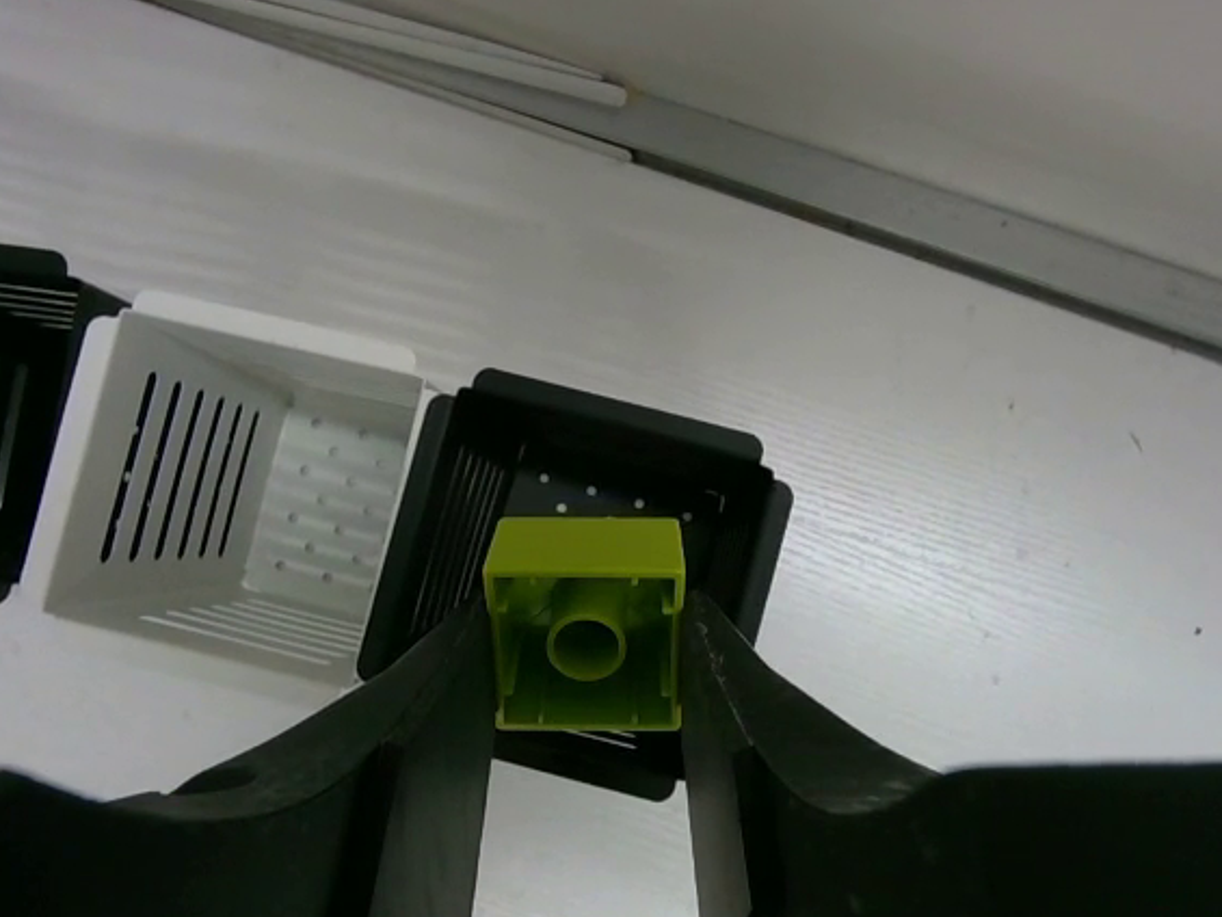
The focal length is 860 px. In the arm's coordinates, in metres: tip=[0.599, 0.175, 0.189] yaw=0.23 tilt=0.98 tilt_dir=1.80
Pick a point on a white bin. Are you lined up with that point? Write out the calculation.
White bin: at (223, 485)
Where the gripper would land, going straight down: (591, 611)
Offset right in the picture ≈ -0.122 m
Offset up in the picture ≈ 0.039 m
Picture right, in the arm's axes = (cos(yaw), sin(yaw)) = (cos(0.23), sin(0.23)) = (0.974, 0.228)
Picture up, in the arm's axes = (-sin(yaw), cos(yaw)) = (-0.228, 0.974)
Move = offset right * picture right + offset up * picture up = -0.122 * (0.974, 0.228) + 0.039 * (-0.228, 0.974) = (-0.128, 0.010) m
Goal = tip + move = (0.599, 0.175) + (-0.128, 0.010) = (0.471, 0.185) m
Length of the move = sqrt((-0.128)^2 + 0.010^2) = 0.128 m
Lined up (within 0.02 m)? 0.128 >= 0.02, so no
